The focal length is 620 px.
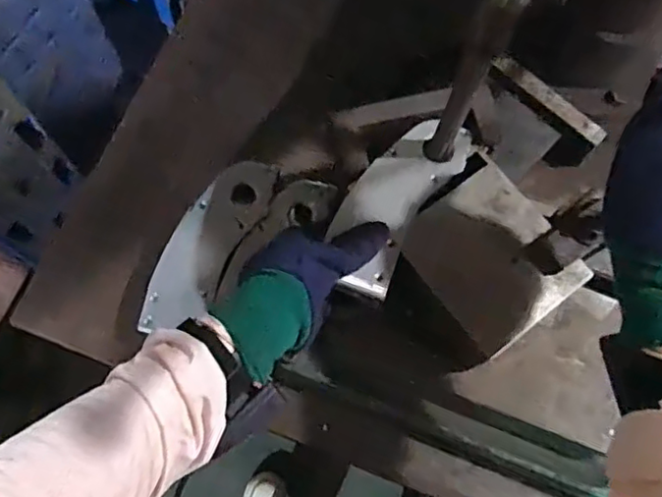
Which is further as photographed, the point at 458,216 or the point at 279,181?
the point at 279,181

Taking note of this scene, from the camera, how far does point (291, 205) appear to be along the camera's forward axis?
1.913 ft

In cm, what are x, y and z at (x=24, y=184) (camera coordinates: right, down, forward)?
(-40.1, -8.4, 80.9)

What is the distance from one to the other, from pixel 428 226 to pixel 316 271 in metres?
0.102

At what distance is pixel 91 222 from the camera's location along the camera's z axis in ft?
2.119

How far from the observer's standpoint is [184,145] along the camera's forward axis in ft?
2.232

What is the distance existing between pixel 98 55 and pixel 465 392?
0.810 m

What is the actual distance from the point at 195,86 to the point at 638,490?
1.888 feet

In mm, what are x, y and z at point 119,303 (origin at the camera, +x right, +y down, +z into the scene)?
(-217, 56, 636)

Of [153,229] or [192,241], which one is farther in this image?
[153,229]

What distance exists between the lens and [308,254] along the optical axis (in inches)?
19.13

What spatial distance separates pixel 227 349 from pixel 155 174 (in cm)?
30.7

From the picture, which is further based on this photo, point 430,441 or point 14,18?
point 14,18

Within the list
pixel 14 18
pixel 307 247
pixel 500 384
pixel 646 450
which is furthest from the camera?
pixel 14 18

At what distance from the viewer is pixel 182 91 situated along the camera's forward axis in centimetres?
68.9

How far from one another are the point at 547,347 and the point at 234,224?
304 millimetres

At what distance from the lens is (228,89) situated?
0.705m

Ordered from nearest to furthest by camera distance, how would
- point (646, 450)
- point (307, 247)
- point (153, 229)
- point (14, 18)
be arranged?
point (646, 450), point (307, 247), point (153, 229), point (14, 18)

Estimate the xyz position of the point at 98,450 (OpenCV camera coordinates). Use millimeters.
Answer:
(-137, 119, 365)

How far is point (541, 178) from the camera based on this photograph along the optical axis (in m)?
0.611

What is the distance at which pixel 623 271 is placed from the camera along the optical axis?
0.346 m

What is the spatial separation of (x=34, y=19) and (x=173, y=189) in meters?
0.405

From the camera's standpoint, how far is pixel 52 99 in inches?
37.91
